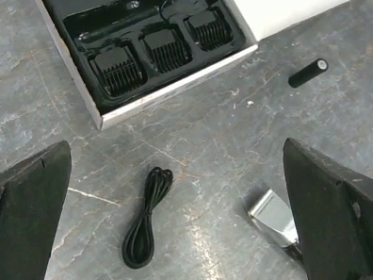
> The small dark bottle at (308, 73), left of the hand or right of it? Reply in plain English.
Looks like right.
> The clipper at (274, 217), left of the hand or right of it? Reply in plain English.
Looks like right.
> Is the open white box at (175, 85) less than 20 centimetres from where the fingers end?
no
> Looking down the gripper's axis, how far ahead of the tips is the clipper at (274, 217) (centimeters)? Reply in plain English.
8.5 centimetres.
